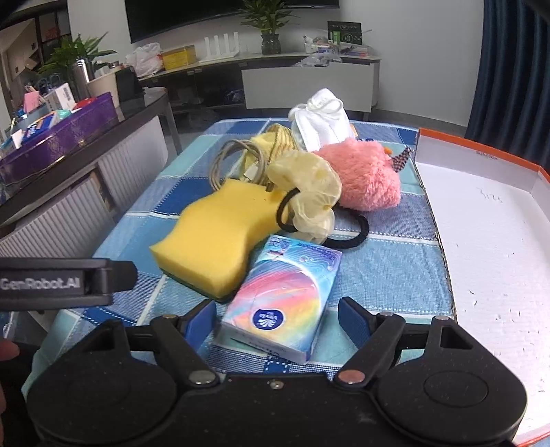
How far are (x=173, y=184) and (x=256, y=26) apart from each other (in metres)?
1.280

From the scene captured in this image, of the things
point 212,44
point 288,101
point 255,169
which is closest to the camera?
point 255,169

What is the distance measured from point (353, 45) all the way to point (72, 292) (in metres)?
1.524

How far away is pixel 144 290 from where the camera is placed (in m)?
0.185

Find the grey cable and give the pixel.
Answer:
[236,165]

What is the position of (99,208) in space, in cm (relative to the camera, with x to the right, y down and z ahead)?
(-34.5, -6.4, 41.2)

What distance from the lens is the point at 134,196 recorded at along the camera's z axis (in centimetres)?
54.4

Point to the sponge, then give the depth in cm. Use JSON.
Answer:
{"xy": [219, 234], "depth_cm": 18.1}

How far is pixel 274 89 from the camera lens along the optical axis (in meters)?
1.050

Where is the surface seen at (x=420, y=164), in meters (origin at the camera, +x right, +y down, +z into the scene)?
(0.190, -0.102, 0.288)

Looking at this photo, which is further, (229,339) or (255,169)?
(255,169)

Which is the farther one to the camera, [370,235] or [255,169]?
[255,169]

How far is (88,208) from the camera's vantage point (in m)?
0.390

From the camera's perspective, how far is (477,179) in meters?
0.262

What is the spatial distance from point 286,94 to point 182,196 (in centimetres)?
102.6

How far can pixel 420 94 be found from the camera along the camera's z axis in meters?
1.259

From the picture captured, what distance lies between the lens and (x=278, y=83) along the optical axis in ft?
3.359

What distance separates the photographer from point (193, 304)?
175mm

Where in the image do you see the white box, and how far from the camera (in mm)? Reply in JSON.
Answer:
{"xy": [491, 262], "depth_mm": 172}

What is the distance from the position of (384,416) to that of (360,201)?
17.9 centimetres
